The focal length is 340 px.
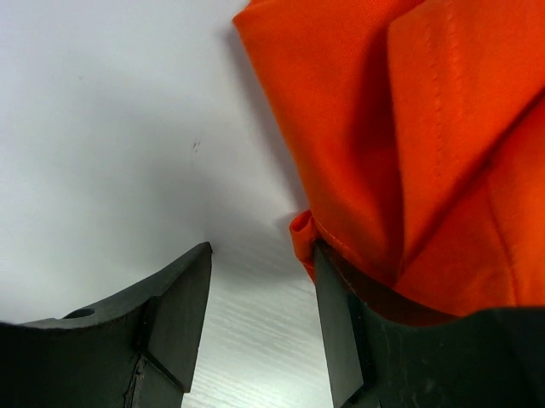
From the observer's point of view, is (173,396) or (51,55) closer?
(173,396)

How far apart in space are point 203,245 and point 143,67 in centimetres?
7.4

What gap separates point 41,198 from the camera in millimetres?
146

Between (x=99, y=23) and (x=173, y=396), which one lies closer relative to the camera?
(x=173, y=396)

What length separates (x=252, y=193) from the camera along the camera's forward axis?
144 mm

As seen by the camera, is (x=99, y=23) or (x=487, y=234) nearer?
(x=487, y=234)

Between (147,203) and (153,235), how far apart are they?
0.015 metres

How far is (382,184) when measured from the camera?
0.389 feet

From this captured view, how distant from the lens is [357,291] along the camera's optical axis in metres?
0.090

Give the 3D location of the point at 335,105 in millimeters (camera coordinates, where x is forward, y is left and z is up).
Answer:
(114, -21, 34)

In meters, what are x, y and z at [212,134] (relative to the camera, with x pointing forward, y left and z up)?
(0.137, 0.025, 0.029)

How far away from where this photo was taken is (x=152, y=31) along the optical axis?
126 millimetres

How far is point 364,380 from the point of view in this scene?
0.209 ft

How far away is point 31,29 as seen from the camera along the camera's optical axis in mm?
126

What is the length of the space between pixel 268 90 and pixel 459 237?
78mm

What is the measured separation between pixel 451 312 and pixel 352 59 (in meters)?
0.084

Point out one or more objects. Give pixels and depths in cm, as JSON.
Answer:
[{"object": "orange shirt", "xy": [409, 127], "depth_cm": 9.5}]

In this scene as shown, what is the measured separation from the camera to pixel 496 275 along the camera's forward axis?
8.9cm
